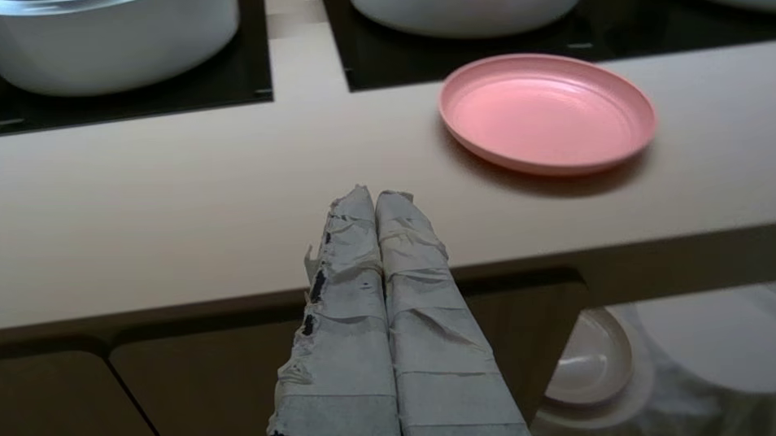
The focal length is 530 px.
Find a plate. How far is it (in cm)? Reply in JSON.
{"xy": [547, 111], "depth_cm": 54.0}
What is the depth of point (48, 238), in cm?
45.0
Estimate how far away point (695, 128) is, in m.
0.510
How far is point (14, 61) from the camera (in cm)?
59.1
